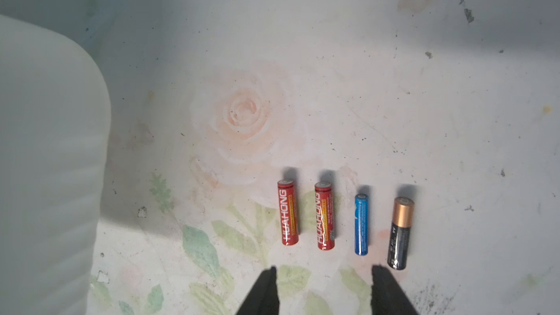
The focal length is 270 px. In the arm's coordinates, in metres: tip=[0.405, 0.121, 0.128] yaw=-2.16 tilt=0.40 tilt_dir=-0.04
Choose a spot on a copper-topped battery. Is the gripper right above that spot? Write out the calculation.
Copper-topped battery: pixel (403, 203)
Going straight down, the gripper lands at: (348, 173)
Error right in the image ≈ 0.040 m
Error up in the image ≈ -0.015 m
Image right, in the arm's axes = (cos(yaw), sin(yaw)) = (cos(-2.16), sin(-2.16)) = (-0.556, -0.831)
Image up, in the arm's axes = (-sin(yaw), cos(yaw)) = (0.831, -0.556)
Move = error right * image right + error up * image up = 0.040 * (-0.556, -0.831) + (-0.015) * (0.831, -0.556) = (-0.035, -0.025) m
New position = tip + move = (0.405, 0.121) + (-0.035, -0.025) = (0.370, 0.096) m
Distance to move = sqrt((-0.035)^2 + (-0.025)^2) = 0.043 m
Lined up (within 0.02 m)? 0.043 >= 0.02, so no
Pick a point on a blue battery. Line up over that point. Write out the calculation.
Blue battery: pixel (360, 199)
Going straight down, the gripper lands at: (348, 173)
Error right in the image ≈ 0.011 m
Error up in the image ≈ -0.016 m
Image right, in the arm's axes = (cos(yaw), sin(yaw)) = (cos(-2.16), sin(-2.16)) = (-0.556, -0.831)
Image up, in the arm's axes = (-sin(yaw), cos(yaw)) = (0.831, -0.556)
Move = error right * image right + error up * image up = 0.011 * (-0.556, -0.831) + (-0.016) * (0.831, -0.556) = (-0.019, 0.000) m
New position = tip + move = (0.405, 0.121) + (-0.019, 0.000) = (0.386, 0.121) m
Distance to move = sqrt((-0.019)^2 + 0.000^2) = 0.019 m
Lined up before moving (within 0.02 m)? 0.019 < 0.02, so yes
